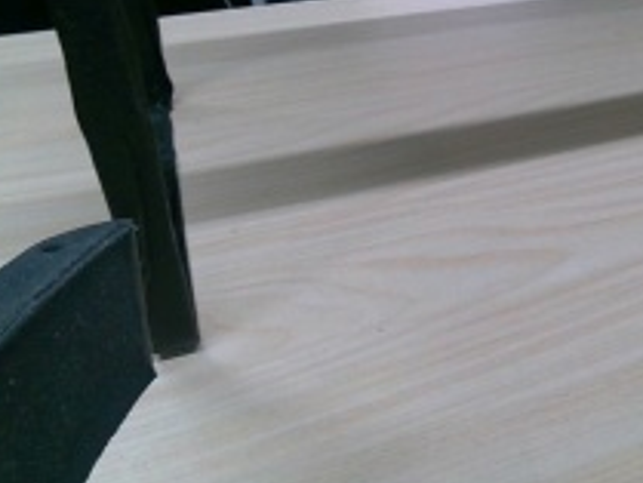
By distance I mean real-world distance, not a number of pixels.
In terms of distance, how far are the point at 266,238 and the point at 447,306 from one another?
73 mm

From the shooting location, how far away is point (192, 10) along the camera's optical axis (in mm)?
2150

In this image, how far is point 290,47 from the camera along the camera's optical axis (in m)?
0.42

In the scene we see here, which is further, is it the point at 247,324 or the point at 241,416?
the point at 247,324

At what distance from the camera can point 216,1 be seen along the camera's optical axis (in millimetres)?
2113

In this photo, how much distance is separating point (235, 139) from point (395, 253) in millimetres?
119

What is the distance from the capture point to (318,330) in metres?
0.20

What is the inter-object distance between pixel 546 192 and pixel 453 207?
3.7cm

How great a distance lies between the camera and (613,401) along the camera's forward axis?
163mm

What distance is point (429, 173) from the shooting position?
269 mm

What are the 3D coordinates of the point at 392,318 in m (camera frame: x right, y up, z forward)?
(0.021, -0.023, 0.198)

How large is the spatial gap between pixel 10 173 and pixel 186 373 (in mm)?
160

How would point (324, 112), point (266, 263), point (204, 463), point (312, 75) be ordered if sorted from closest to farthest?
1. point (204, 463)
2. point (266, 263)
3. point (324, 112)
4. point (312, 75)

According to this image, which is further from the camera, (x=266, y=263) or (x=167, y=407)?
(x=266, y=263)

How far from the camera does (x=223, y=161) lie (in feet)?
0.96

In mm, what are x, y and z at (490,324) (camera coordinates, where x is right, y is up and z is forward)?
(50, -24, 191)

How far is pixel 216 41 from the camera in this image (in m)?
0.44

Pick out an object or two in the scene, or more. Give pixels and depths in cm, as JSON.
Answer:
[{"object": "black shelf leg", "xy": [127, 133], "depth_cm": 15.1}]
